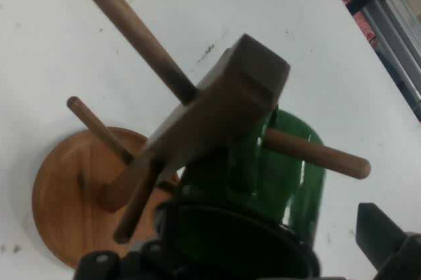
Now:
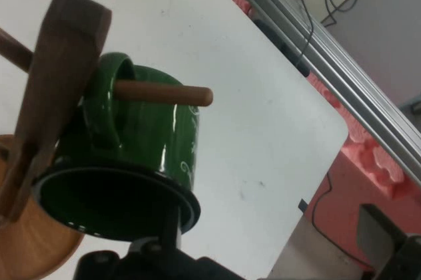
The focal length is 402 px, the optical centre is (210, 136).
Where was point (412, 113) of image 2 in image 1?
out of view
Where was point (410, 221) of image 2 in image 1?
out of view
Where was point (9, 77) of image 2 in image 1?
[133, 73]
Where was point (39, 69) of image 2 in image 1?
[202, 109]
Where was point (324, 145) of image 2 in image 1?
out of view
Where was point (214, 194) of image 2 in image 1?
hidden
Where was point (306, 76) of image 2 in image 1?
[419, 120]
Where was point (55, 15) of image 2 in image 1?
[239, 66]
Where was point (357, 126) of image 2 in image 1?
out of view
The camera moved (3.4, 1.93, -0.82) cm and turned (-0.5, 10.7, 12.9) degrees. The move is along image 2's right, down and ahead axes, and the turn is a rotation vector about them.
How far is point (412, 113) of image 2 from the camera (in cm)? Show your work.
In image 1: out of view, so can't triangulate
Depth by eye ~ 182.5 cm
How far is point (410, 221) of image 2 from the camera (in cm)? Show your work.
In image 1: out of view, so can't triangulate
Depth by eye ~ 109.4 cm
